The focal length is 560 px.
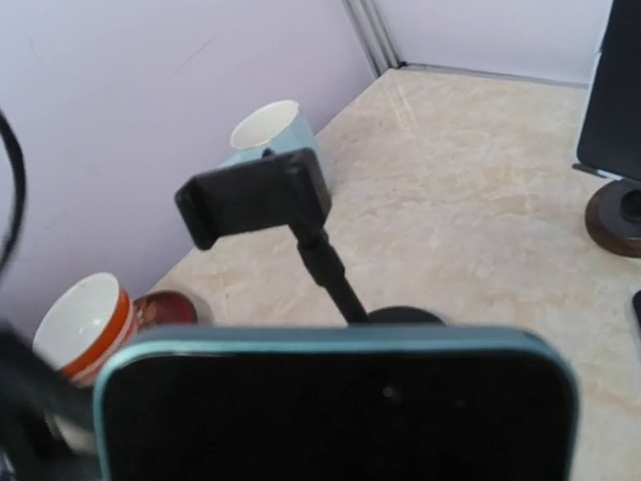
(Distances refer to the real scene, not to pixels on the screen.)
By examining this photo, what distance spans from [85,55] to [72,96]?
0.157 ft

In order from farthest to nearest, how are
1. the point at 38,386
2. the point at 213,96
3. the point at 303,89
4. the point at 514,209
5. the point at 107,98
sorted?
the point at 303,89
the point at 213,96
the point at 107,98
the point at 514,209
the point at 38,386

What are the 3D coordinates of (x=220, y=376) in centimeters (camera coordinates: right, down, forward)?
(-1.3, 1.8, 7.2)

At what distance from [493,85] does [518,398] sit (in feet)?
2.136

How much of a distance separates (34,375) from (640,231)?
0.423 meters

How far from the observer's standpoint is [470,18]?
26.45 inches

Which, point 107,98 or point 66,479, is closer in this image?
point 66,479

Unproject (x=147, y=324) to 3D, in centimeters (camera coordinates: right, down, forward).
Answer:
(-19.2, 9.3, 60.5)

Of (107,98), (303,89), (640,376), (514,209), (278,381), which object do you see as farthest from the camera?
(303,89)

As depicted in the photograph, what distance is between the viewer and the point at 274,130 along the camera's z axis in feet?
2.050

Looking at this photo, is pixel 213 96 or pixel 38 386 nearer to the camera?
pixel 38 386

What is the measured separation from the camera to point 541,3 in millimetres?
575

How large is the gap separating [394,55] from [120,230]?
0.481 metres

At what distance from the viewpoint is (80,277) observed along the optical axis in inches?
25.91

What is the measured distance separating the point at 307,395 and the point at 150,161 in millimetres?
649

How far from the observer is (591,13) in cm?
53.5

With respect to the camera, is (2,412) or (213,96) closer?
(2,412)

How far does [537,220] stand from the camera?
47.7 centimetres

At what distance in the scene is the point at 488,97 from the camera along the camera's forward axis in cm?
64.5

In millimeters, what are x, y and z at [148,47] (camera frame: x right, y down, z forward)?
(-204, -228, 630)

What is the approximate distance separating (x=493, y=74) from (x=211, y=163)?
1.284ft

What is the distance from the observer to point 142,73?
0.635m

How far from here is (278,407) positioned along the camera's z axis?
72mm
